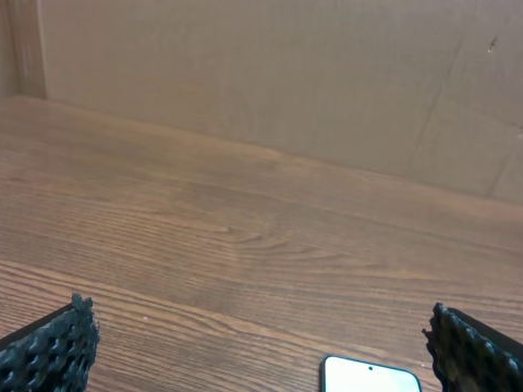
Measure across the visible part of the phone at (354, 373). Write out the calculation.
Physical size ≈ 7.2 cm
Edge pixels: (321, 373), (411, 373)
Apparent size = 411 - 321 = 90 px
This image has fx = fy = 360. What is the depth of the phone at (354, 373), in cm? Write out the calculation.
Distance = focal length × physical size / apparent size = 360 × 7.2 / 90 = 28.8 cm
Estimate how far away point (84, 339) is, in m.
0.090
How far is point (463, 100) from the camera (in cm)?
54.8
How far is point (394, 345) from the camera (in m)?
0.306
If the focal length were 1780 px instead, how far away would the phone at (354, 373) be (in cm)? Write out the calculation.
Distance = focal length × physical size / apparent size = 1780 × 7.2 / 90 = 142.4 cm
